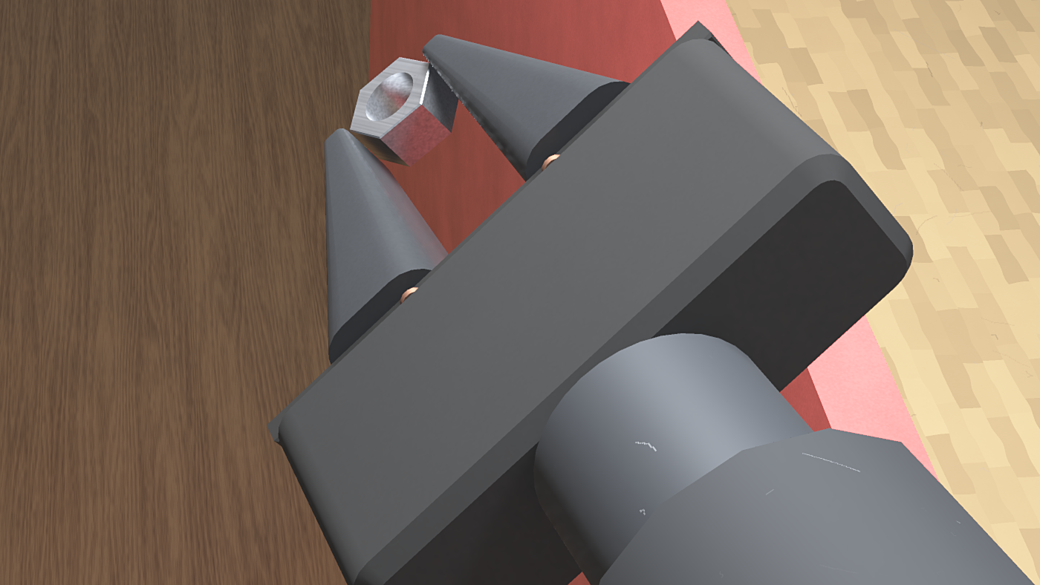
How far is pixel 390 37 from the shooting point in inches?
51.11

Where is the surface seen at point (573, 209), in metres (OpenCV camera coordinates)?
(0.009, -0.014, 0.312)

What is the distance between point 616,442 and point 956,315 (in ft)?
1.869

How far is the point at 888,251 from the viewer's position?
0.298m

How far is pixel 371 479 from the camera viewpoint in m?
0.305

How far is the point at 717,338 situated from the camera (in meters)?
0.290

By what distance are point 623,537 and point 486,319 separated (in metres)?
0.059

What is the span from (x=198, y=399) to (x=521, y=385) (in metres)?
1.488

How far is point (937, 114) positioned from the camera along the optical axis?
92.7cm

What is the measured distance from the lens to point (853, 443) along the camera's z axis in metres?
0.251

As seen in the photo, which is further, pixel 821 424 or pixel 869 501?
pixel 821 424

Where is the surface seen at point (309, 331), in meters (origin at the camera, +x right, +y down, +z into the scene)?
(-0.204, 0.038, 1.832)

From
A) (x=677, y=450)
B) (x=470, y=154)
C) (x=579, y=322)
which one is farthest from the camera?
(x=470, y=154)

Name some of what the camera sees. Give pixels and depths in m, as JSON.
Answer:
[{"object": "nut", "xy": [404, 112], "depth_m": 0.381}]

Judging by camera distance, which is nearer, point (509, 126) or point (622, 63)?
point (509, 126)

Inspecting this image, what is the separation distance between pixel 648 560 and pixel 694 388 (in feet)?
0.121

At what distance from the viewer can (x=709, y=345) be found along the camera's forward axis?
11.24 inches

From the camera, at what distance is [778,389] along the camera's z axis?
1.000ft
